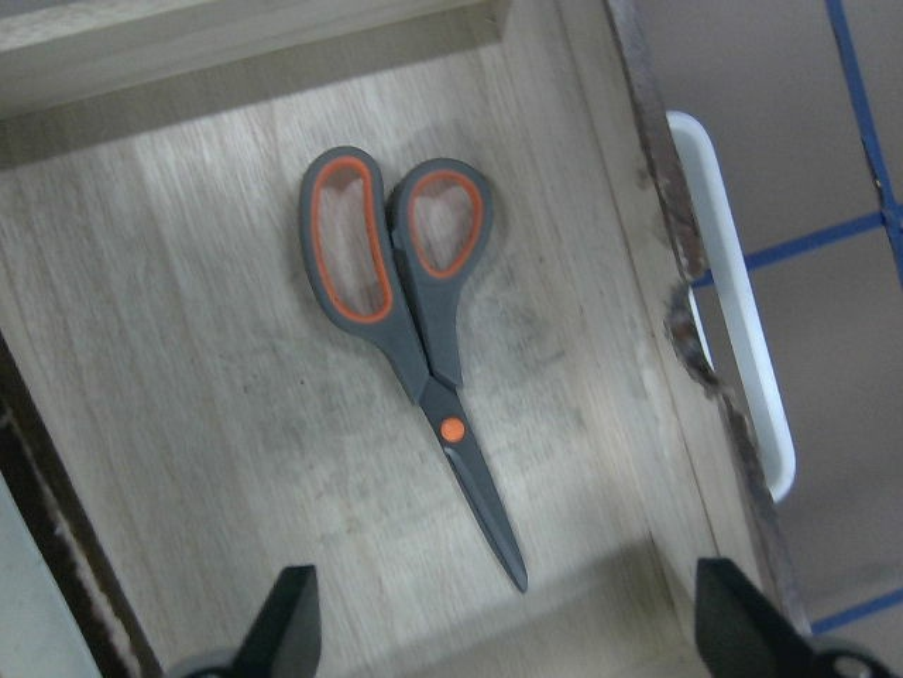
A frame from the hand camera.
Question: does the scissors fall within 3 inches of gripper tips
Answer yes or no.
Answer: No.

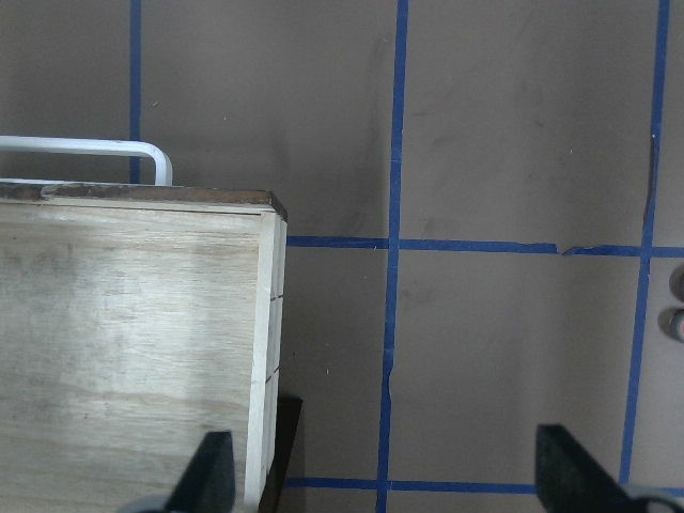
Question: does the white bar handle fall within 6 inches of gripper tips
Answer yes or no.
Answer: No.

